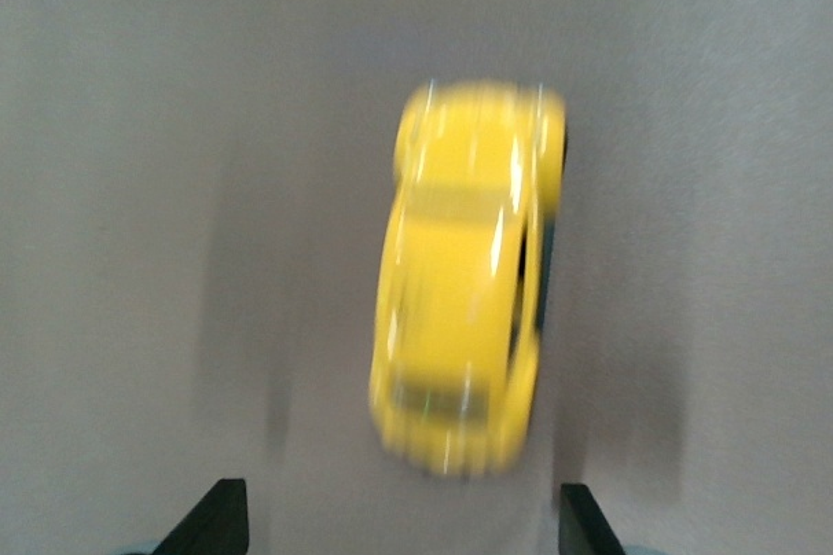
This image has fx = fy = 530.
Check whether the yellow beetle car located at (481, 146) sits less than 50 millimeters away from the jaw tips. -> no
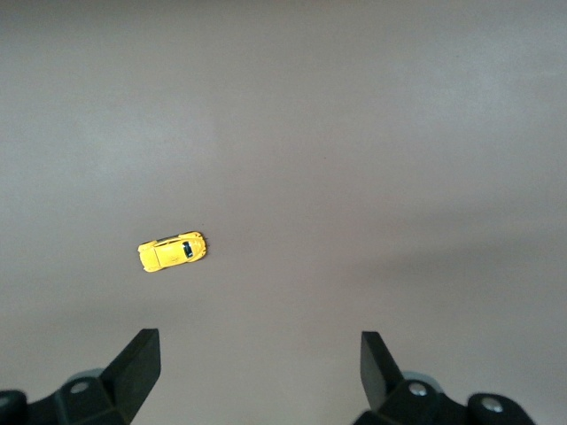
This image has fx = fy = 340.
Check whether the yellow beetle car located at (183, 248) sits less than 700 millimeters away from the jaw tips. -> yes
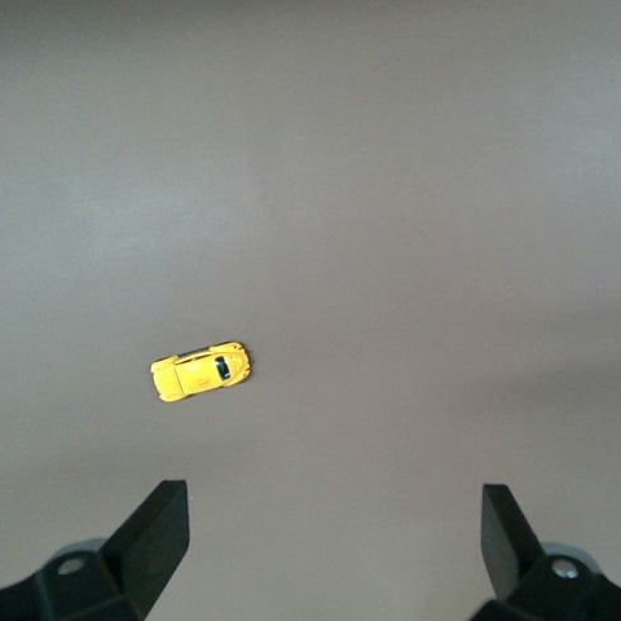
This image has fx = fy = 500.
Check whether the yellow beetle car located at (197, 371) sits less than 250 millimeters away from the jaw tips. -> no
